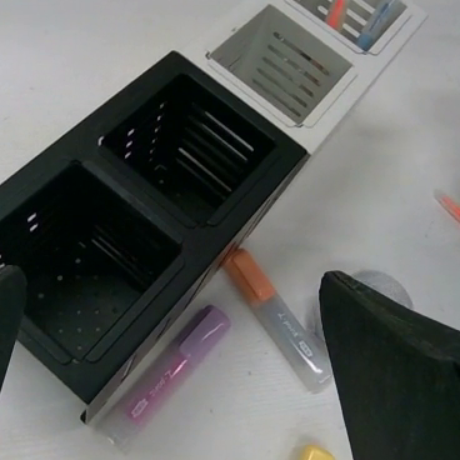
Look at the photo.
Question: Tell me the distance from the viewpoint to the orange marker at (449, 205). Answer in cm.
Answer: 46.2 cm.

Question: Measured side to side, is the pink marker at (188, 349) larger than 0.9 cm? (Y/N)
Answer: Y.

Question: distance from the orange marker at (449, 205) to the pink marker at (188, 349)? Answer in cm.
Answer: 29.6 cm.

